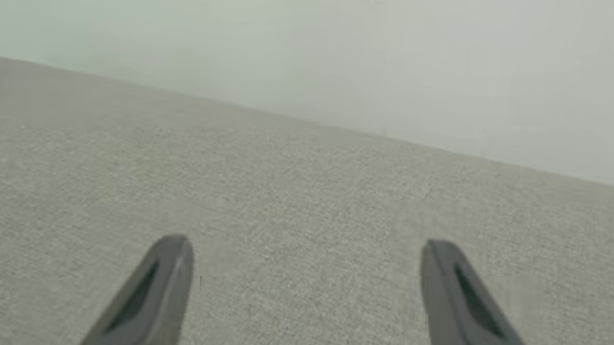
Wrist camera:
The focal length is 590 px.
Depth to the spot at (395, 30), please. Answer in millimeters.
555 mm

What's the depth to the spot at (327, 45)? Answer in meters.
0.589 m

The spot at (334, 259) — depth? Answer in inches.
10.4 in

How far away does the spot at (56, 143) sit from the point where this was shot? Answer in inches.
13.9 in

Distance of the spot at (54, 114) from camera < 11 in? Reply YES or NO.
NO

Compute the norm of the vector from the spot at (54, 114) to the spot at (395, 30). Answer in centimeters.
31.5 cm

